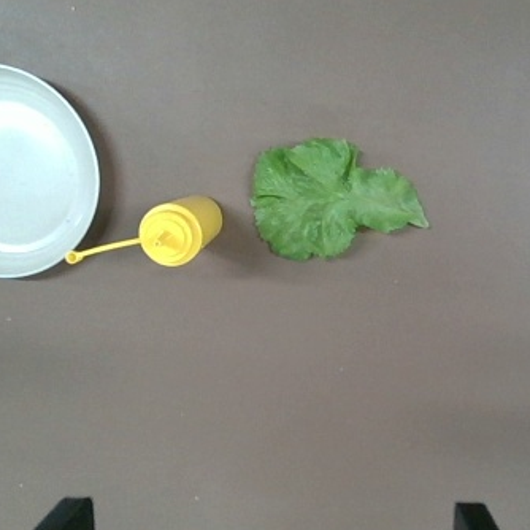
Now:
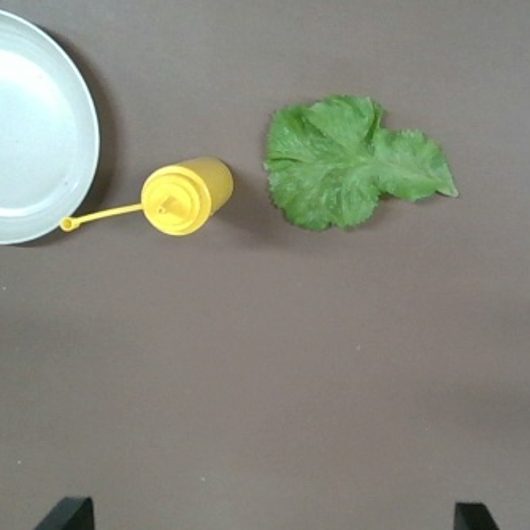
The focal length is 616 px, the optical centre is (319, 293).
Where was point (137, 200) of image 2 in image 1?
[135, 235]
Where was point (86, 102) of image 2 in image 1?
[87, 147]
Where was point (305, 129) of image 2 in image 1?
[287, 168]
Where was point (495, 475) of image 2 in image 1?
[473, 488]
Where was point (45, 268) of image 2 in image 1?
[48, 300]
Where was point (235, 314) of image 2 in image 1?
[226, 340]
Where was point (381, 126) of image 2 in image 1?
[357, 165]
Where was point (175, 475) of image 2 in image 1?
[170, 494]
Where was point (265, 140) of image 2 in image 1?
[251, 179]
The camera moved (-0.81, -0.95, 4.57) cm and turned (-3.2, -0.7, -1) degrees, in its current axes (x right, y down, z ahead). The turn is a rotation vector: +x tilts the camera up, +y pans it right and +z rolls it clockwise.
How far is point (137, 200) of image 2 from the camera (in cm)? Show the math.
Match in image 1: (135, 235)
Lens distortion: small
With the camera's turn undone = (135, 235) rotated by (3.2, 0.7, 1) degrees = (143, 197)
Disparity in x = 143 - 137 = 6 px, too small to triangulate
Estimated depth: about 56.2 cm
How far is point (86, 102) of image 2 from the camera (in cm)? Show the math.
Match in image 1: (87, 147)
Lens distortion: small
With the camera's turn undone = (87, 147) rotated by (3.2, 0.7, 1) degrees = (95, 107)
Disparity in x = 95 - 86 = 9 px, too small to triangulate
Estimated depth: about 52.0 cm
